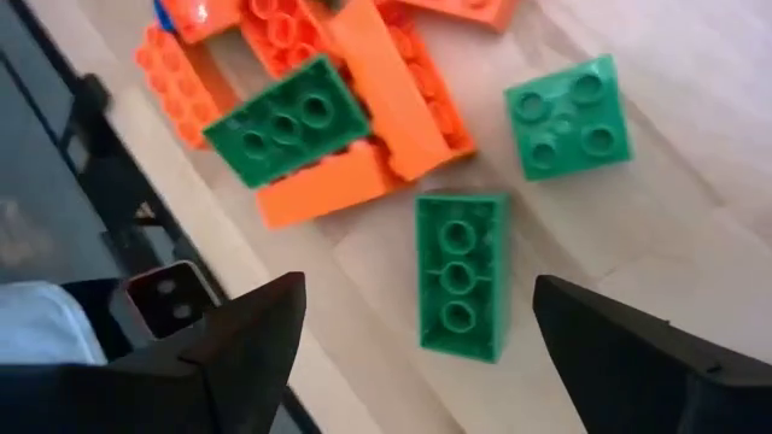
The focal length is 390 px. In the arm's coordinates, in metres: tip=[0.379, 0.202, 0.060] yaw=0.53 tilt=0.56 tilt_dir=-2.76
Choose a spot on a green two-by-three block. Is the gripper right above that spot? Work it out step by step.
Green two-by-three block: pixel (460, 276)
Going straight down, the gripper lands at: (473, 242)
Error right in the picture ~ -0.006 m
Error up in the picture ~ -0.016 m
Picture right, in the arm's axes = (cos(yaw), sin(yaw)) = (cos(0.53), sin(0.53)) = (0.863, 0.506)
Picture up, in the arm's axes = (-sin(yaw), cos(yaw)) = (-0.506, 0.863)
Move = error right * picture right + error up * picture up = -0.006 * (0.863, 0.506) + (-0.016) * (-0.506, 0.863) = (0.003, -0.017) m
Target = tip + move = (0.379, 0.202) + (0.003, -0.017) = (0.382, 0.185) m
Distance to move = sqrt(0.003**2 + (-0.017)**2) = 0.017 m
Lined up (within 0.02 m)? 0.017 < 0.02, so yes
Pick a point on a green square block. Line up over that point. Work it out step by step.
Green square block: pixel (567, 117)
Going straight down, the gripper lands at: (473, 242)
Error right in the picture ~ 0.026 m
Error up in the picture ~ 0.044 m
Picture right, in the arm's axes = (cos(yaw), sin(yaw)) = (cos(0.53), sin(0.53)) = (0.863, 0.506)
Picture up, in the arm's axes = (-sin(yaw), cos(yaw)) = (-0.506, 0.863)
Move = error right * picture right + error up * picture up = 0.026 * (0.863, 0.506) + 0.044 * (-0.506, 0.863) = (0.000, 0.051) m
Target = tip + move = (0.379, 0.202) + (0.000, 0.051) = (0.379, 0.253) m
Distance to move = sqrt(0.000**2 + 0.051**2) = 0.051 m
Lined up already (within 0.02 m)? 0.051 >= 0.02, so no
